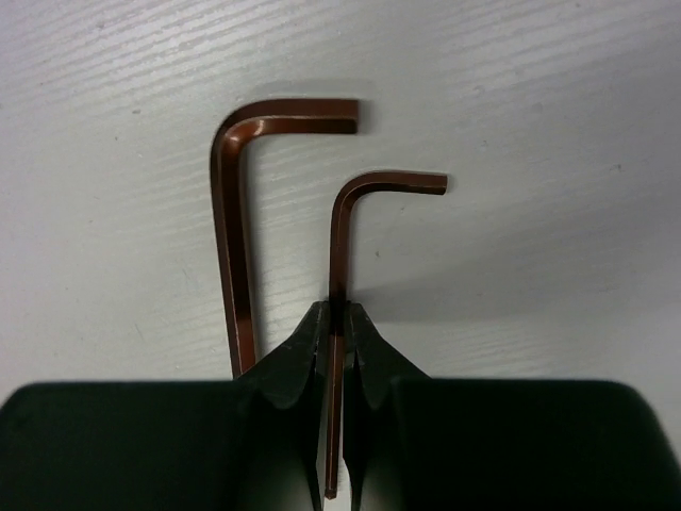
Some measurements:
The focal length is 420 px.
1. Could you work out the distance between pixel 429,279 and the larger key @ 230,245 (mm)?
approx 68 mm
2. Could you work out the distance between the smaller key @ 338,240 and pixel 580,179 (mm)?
approx 74 mm
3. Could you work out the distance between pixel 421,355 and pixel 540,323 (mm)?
approx 41 mm
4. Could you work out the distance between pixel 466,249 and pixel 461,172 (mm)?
approx 25 mm
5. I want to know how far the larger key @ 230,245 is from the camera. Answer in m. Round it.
The camera is 0.14 m from the larger key @ 230,245.
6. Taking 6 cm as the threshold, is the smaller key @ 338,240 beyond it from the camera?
yes
